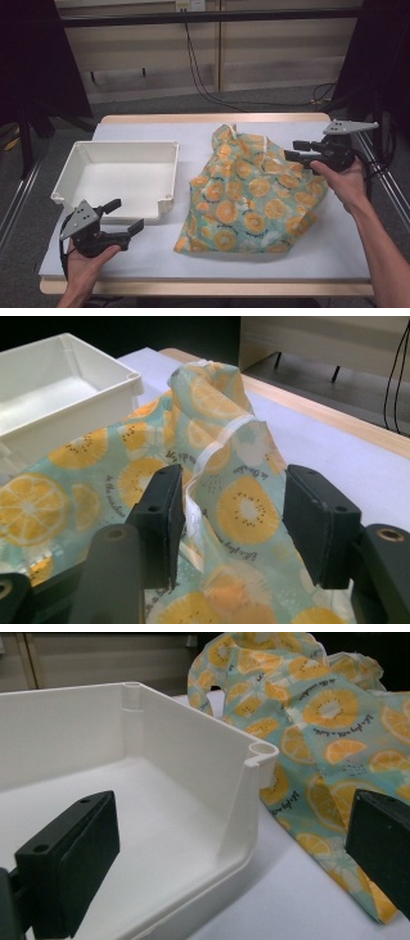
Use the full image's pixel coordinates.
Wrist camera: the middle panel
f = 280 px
Give me the range from the camera to the spot at pixel (50, 601).
A: 0.091 meters B: 0.041 meters C: 0.061 meters D: 0.135 meters
Answer: C: 0.061 meters
How far is the spot at pixel (117, 460) from where the picture was taken?
A: 0.759 meters B: 0.396 meters C: 0.207 meters
Answer: C: 0.207 meters
If you measured from the camera, how much farther would the spot at pixel (369, 483) be than the spot at pixel (223, 440)?
A: 0.081 meters B: 0.130 meters C: 0.050 meters
Answer: B: 0.130 meters
depth check: the spot at pixel (194, 421) vs the spot at pixel (364, 438), which is farther
A: the spot at pixel (364, 438) B: the spot at pixel (194, 421)
Answer: A: the spot at pixel (364, 438)
How far into the scene is the spot at pixel (169, 425), counting from the camera?
A: 0.502 meters B: 0.198 meters C: 0.125 meters D: 0.316 meters
Answer: B: 0.198 meters
